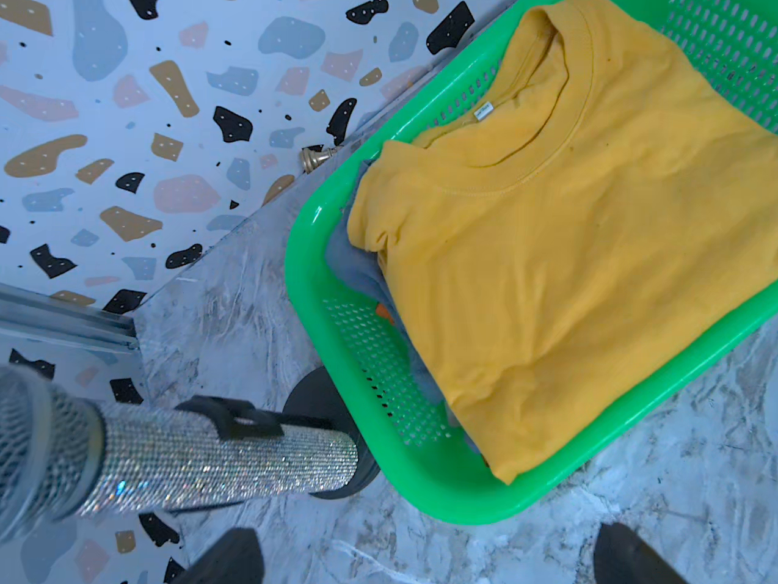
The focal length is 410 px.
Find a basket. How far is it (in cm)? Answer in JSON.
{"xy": [460, 501], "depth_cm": 24.4}
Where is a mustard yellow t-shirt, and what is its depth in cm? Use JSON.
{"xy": [581, 264], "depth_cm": 26.0}
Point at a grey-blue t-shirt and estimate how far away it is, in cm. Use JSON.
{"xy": [349, 264], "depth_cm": 30.9}
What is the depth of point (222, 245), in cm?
48.7
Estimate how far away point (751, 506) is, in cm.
27.6
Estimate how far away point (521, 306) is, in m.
0.269
